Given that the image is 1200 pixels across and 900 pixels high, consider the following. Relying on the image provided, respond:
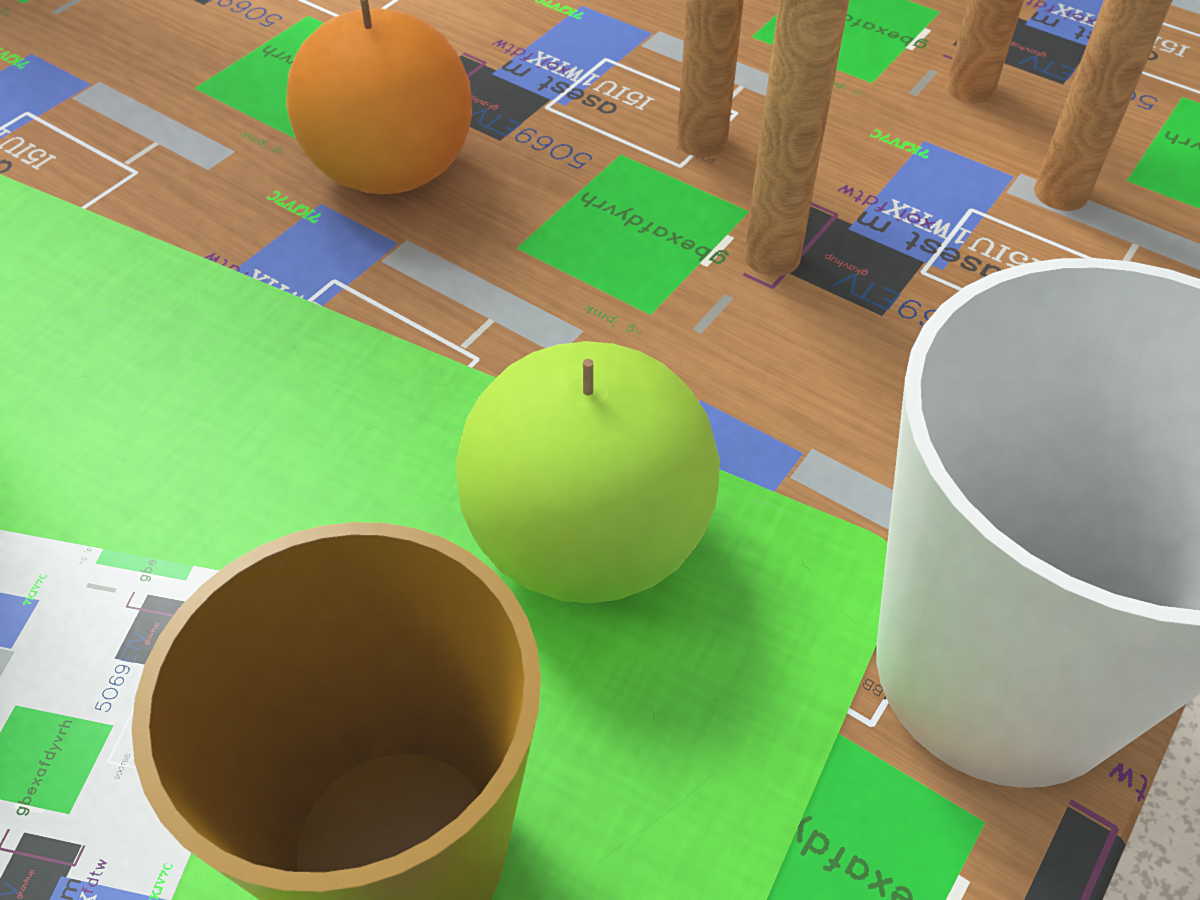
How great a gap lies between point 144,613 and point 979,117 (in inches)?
13.71

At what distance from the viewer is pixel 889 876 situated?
273 millimetres

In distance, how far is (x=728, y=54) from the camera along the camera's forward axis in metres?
0.407

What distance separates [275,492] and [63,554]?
0.059 m

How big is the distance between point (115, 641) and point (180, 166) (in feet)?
0.654

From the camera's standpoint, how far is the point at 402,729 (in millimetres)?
279

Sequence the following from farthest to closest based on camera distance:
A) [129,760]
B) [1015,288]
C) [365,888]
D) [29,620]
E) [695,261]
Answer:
[695,261]
[29,620]
[129,760]
[1015,288]
[365,888]

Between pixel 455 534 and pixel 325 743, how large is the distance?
77 mm

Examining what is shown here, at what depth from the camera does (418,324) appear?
0.383 m

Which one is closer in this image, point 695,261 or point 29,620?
point 29,620

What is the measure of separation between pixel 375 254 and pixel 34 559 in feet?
0.486

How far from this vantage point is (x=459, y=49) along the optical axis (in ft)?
1.578

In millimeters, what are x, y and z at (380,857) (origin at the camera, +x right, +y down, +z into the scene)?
(-50, 94, 271)

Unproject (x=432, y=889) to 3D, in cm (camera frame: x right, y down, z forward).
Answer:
(-3.0, 7.9, 21.1)

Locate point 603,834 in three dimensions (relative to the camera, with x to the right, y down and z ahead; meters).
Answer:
(0.001, 0.091, 0.278)

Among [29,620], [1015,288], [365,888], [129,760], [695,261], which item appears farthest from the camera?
[695,261]

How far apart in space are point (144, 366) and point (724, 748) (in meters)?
0.215

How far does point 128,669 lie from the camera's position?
30.4 cm

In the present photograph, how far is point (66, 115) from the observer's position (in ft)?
1.480

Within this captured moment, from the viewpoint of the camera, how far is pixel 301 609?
0.794 ft

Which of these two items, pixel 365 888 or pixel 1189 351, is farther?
pixel 1189 351

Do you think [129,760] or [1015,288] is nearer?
[1015,288]

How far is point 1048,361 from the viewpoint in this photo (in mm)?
272
